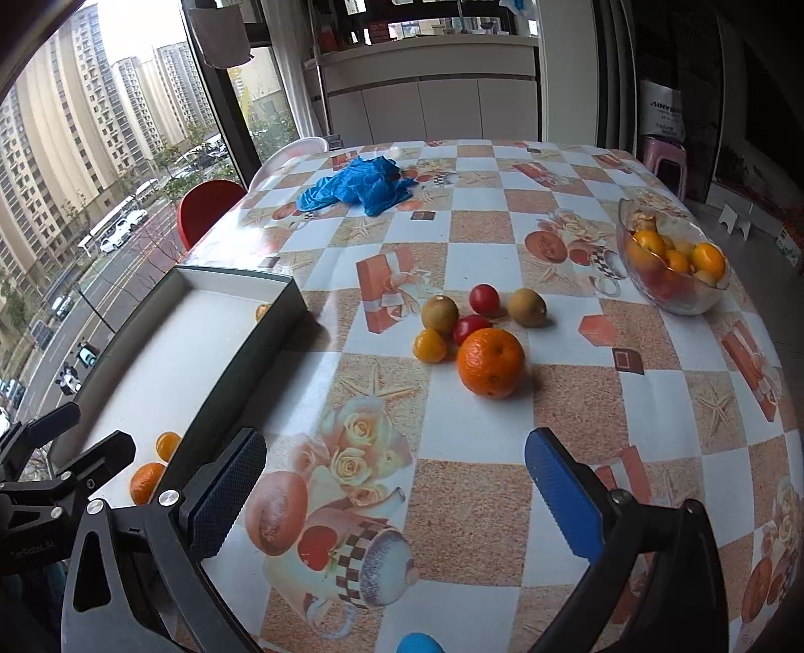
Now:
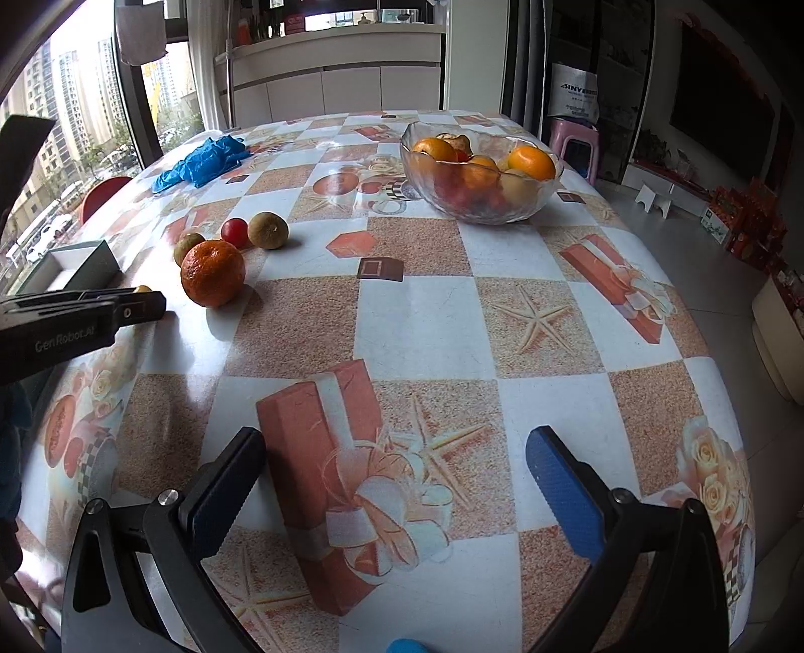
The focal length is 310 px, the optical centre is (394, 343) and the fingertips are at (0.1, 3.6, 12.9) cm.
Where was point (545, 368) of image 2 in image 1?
[722, 445]
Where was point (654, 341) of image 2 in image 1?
[771, 419]
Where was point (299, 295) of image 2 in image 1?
[579, 384]
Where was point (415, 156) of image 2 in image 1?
[637, 248]
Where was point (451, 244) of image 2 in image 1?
[663, 335]
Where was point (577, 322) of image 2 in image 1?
[735, 408]
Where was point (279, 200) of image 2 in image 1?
[500, 258]
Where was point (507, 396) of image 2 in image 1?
[705, 467]
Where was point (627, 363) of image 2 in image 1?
[757, 438]
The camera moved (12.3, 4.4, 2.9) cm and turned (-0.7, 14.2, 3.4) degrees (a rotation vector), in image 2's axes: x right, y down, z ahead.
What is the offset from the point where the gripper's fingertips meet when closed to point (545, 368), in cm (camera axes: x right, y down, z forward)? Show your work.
Same point in image 1: (722, 445)
Lens distortion: too large to triangulate
Estimated depth ≈ 13.2 cm
Right of the camera ≈ 7.1 cm
Down from the camera ≈ 1.2 cm
From the fingertips = (right, down, depth) − fingertips = (7.1, 1.2, 13.2) − (0.1, 3.6, 12.9) = (7.0, -2.4, 0.3) cm
Would the fingertips close on that exact spot? no
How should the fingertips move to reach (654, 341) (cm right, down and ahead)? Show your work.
Same point in image 1: (771, 419)
Lens distortion: too large to triangulate
Estimated depth ≈ 13.6 cm
Right of the camera ≈ 15.5 cm
Down from the camera ≈ -0.1 cm
From the fingertips = (right, down, depth) − fingertips = (15.5, -0.1, 13.6) − (0.1, 3.6, 12.9) = (15.4, -3.7, 0.7) cm
Would the fingertips close on that exact spot? no
